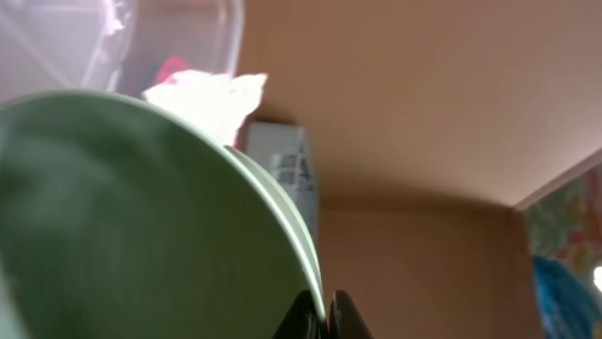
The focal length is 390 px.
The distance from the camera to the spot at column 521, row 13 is 18.7 in.
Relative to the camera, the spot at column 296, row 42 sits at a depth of 23.0 in.
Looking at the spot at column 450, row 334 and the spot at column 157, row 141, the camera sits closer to the spot at column 157, row 141.
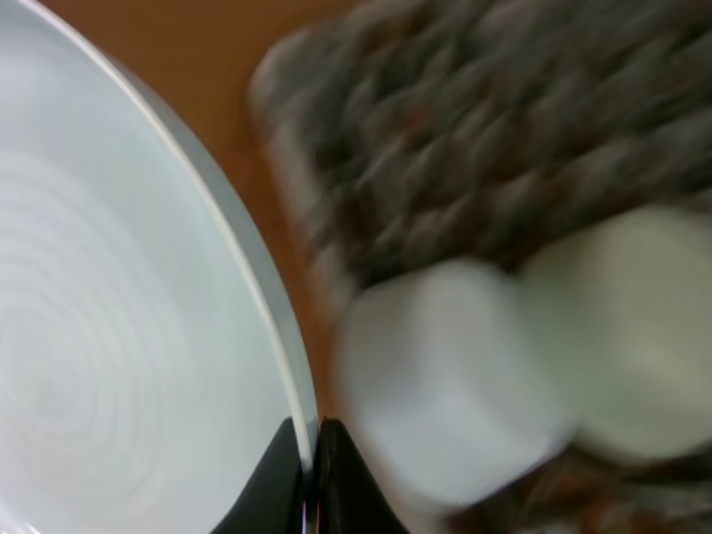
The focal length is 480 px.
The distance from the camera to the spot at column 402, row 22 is 13.4 in.
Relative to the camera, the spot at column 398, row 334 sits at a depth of 8.2 in.
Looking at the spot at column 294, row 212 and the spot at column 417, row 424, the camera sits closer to the spot at column 417, row 424.
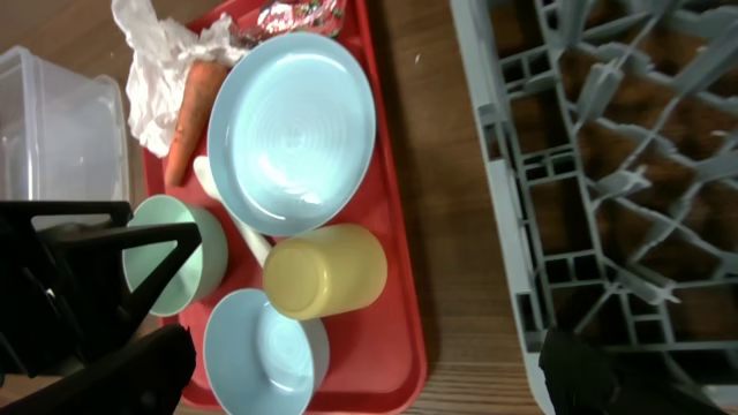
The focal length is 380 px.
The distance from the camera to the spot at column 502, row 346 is 10.9 in.
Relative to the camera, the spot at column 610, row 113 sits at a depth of 9.7 in.
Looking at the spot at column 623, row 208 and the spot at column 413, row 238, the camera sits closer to the spot at column 623, row 208.
